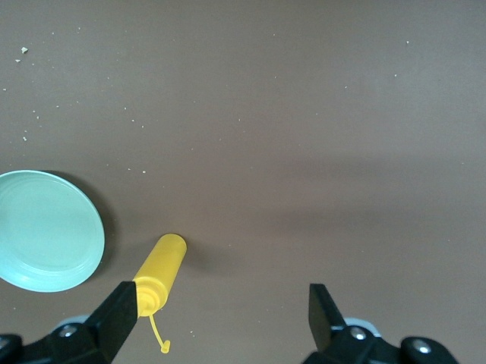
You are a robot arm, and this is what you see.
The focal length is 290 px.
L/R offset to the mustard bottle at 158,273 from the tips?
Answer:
Left by 9.4 cm.
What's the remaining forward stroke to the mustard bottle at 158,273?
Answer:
19.1 cm.
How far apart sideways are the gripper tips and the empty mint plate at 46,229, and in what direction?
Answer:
Left by 30.1 cm.
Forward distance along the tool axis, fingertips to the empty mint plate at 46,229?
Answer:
29.5 cm.
